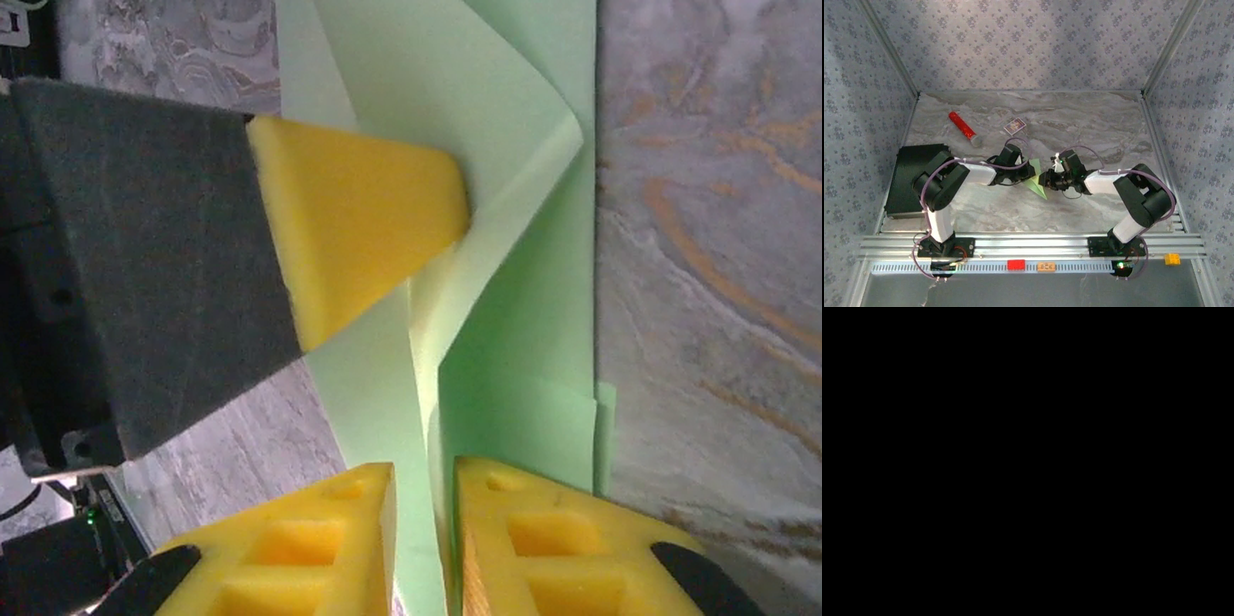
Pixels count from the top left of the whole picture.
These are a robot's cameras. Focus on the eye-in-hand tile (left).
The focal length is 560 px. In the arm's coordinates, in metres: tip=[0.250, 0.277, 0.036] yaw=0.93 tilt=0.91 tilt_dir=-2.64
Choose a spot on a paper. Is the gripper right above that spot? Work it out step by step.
Paper: at (517, 304)
Where the gripper would land: (498, 454)
Gap right in the image ≈ 0.005 m
Gap up in the image ≈ 0.030 m
Image right, in the arm's axes = (cos(yaw), sin(yaw)) = (cos(0.93), sin(0.93)) = (0.598, 0.802)
Image up, in the arm's axes = (-sin(yaw), cos(yaw)) = (-0.802, 0.598)
Move = gap right × image right + gap up × image up = 0.005 × (0.598, 0.802) + 0.030 × (-0.802, 0.598) = (-0.021, 0.022) m
Target = tip + move = (0.250, 0.277) + (-0.021, 0.022) = (0.229, 0.299) m
Distance to move = √((-0.021)² + 0.022²) = 0.030 m
Lined up (within 0.02 m)? 0.030 ≥ 0.02, so no
